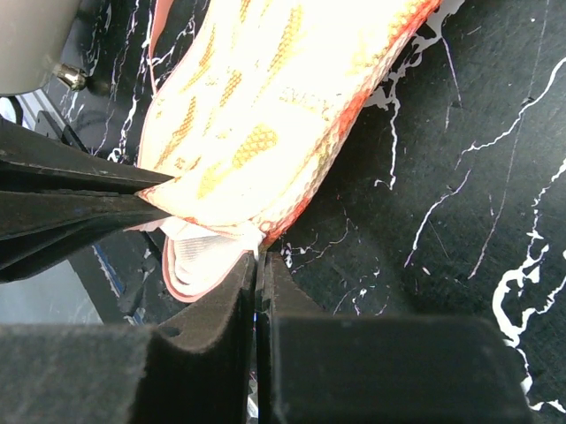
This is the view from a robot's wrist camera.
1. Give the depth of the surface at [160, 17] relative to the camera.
It's roughly 326 mm from the lens.
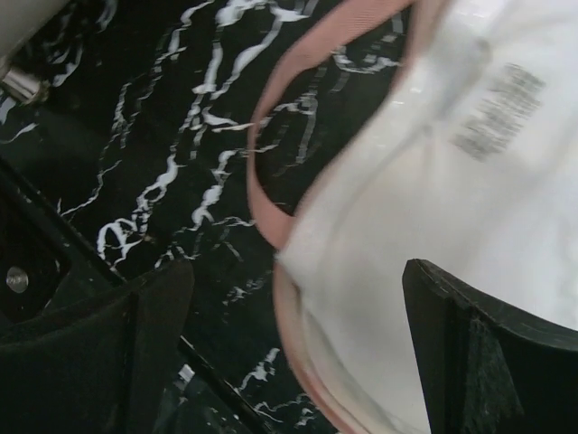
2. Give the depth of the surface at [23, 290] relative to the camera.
It's roughly 306 mm from the lens.
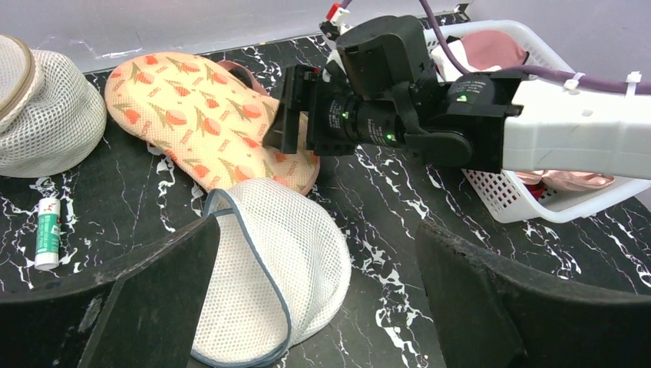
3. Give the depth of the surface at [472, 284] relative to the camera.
It's roughly 93 mm from the lens.
